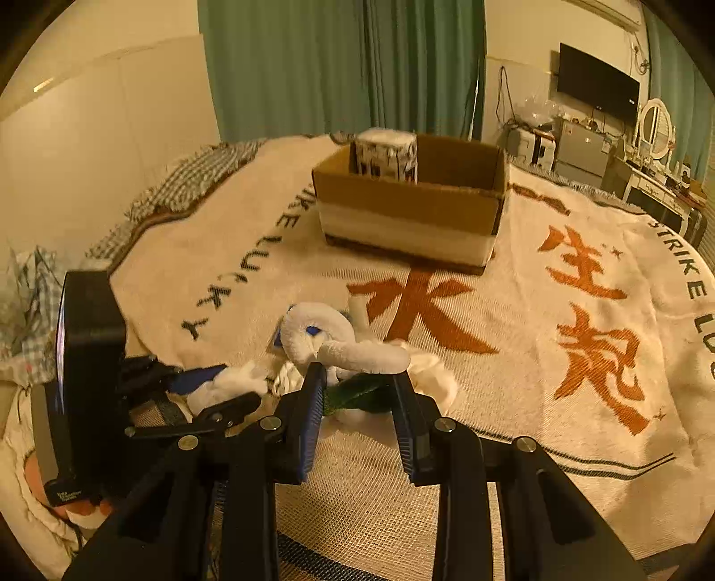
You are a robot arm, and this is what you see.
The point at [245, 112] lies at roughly 90.2 centimetres from the camera.
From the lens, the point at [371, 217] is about 29.7 centimetres away.
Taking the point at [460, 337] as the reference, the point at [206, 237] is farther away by 14.2 centimetres.
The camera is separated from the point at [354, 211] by 30.0 centimetres.
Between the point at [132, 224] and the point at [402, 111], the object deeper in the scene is the point at [402, 111].
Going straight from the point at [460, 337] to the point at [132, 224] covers 74.1 centimetres.
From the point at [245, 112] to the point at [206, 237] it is 91.0 centimetres.
